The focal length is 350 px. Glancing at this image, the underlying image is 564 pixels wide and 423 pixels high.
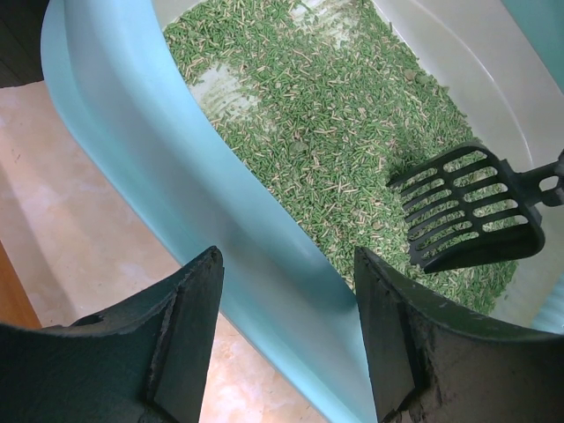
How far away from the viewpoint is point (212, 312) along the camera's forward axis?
0.129 metres

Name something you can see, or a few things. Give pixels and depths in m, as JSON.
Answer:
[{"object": "black slotted scoop", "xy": [467, 216], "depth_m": 0.282}]

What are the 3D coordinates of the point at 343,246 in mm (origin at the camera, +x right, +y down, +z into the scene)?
(48, 29, 290)

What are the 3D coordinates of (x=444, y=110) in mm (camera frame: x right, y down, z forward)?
(161, -103, 348)

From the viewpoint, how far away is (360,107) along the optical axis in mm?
304

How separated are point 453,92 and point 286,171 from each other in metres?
0.212

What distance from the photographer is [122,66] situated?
0.370 feet

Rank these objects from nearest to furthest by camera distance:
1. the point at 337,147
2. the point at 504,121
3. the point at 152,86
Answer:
the point at 152,86 → the point at 337,147 → the point at 504,121

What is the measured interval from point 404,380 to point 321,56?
0.967 ft

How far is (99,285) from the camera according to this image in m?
0.247

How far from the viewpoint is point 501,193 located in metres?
0.251

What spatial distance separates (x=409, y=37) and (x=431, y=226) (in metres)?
0.199

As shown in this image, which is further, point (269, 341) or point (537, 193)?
point (537, 193)

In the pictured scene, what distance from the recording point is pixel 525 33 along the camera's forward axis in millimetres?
305

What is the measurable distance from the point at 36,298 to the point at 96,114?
0.156m

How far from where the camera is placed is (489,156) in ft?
0.782

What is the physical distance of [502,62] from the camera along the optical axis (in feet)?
1.093
